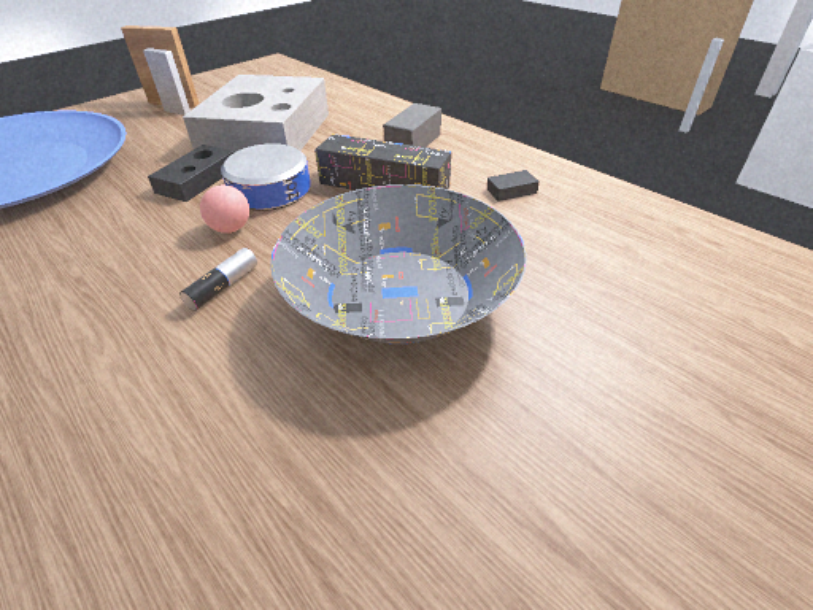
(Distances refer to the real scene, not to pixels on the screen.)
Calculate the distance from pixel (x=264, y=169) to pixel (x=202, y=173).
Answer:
8.2 cm
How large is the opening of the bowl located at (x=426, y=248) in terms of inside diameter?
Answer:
18.1 cm
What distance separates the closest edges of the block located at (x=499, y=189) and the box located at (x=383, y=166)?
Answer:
3.8 cm
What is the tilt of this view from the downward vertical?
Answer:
47 deg
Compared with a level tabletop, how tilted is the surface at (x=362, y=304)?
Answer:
0 deg
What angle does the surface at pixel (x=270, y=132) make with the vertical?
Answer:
0 deg
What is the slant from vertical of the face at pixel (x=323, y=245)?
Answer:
40 deg
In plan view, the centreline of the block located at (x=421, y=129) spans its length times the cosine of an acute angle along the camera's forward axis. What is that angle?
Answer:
30 deg
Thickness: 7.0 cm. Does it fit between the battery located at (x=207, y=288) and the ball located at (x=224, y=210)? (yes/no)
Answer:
No
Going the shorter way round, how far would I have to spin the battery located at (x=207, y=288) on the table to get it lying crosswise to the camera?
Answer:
58 deg
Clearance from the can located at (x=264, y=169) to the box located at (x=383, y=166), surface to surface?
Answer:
0.9 cm
